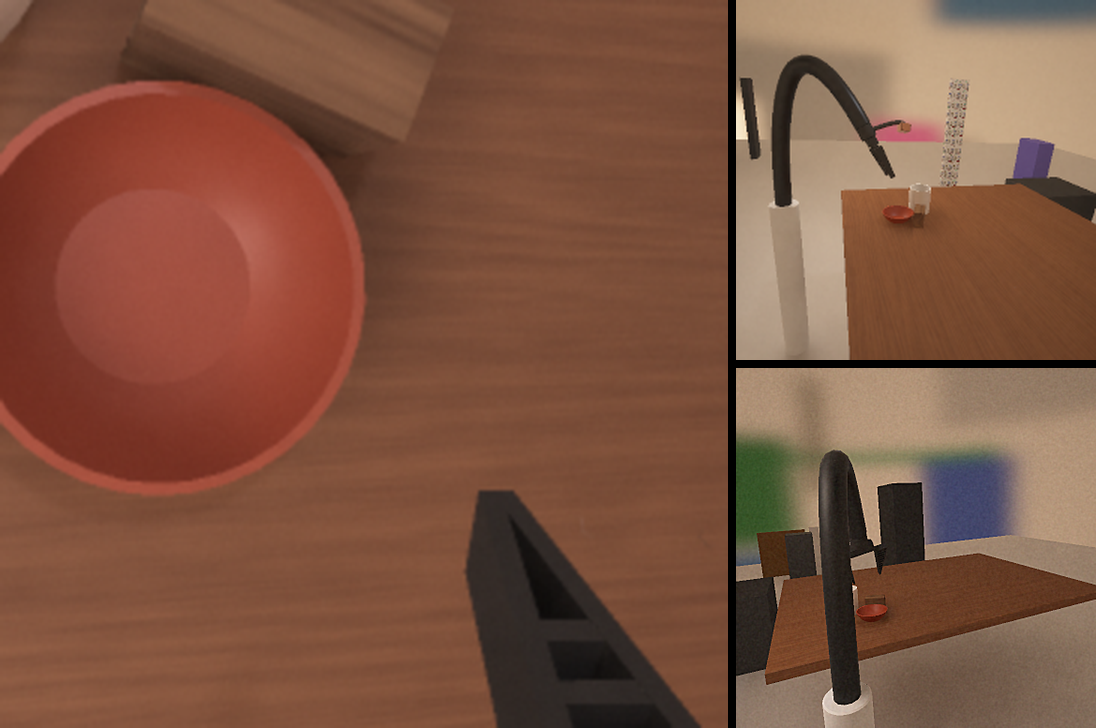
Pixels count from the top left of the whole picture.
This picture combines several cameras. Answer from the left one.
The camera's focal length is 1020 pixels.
how far away is the bowl at [157, 286] from the camera in this shot
Answer in inches. Digits only.
10.6
Give me the depth of the block at [286, 26]. Answer in inches. Digits only.
8.9
Estimate how far from the lens the point at [274, 398] is. Answer in inches. Digits only.
10.6
How far is the point at [533, 310] from where the picture was taken? Answer in inches. Digits only.
12.2
From where this photo was taken, how far away is the point at [143, 65]? Answer in inches. Digits only.
10.1
In this photo, does the point at [431, 4] lie less than 20 in from the point the shot was taken from? Write 1 for yes and 0 for no.
1
